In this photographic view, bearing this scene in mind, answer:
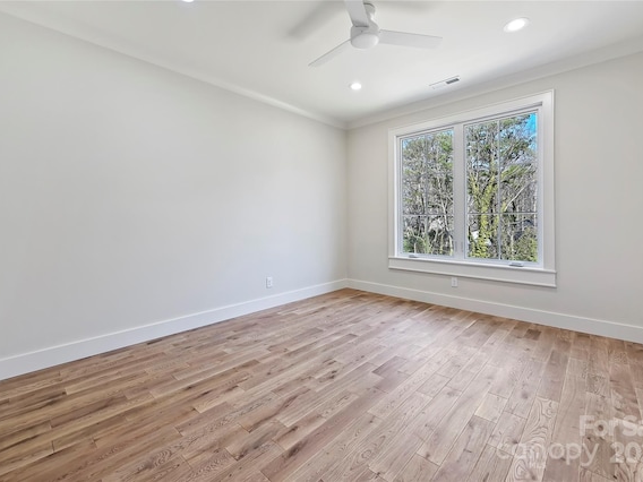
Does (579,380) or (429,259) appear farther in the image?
(429,259)

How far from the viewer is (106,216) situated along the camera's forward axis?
2.78 metres

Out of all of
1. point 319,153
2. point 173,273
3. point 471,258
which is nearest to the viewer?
point 173,273

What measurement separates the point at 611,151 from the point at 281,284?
12.6 ft

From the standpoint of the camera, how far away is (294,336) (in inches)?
120

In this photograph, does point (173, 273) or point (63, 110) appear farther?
point (173, 273)

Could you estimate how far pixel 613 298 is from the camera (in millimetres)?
2798

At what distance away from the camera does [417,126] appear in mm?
4220

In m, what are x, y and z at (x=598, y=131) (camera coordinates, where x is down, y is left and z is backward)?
(-1.04, -2.65, -2.83)

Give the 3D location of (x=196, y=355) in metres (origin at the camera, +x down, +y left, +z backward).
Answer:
(0.98, 1.06, -2.68)

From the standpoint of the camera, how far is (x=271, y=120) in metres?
4.03

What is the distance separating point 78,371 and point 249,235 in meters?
2.02

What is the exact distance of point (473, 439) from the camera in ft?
5.11

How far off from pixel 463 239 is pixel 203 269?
3.17 m

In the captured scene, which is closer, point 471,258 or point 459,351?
point 459,351

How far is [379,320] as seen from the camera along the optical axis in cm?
346

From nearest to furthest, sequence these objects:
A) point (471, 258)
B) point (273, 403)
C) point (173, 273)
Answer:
point (273, 403) → point (173, 273) → point (471, 258)

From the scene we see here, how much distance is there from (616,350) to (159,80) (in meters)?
4.85

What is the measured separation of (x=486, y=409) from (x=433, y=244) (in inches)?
106

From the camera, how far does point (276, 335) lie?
122 inches

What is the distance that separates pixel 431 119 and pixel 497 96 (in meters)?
0.81

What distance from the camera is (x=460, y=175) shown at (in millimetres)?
3865

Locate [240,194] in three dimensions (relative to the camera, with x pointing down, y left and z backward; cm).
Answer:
(-56, 96, -374)
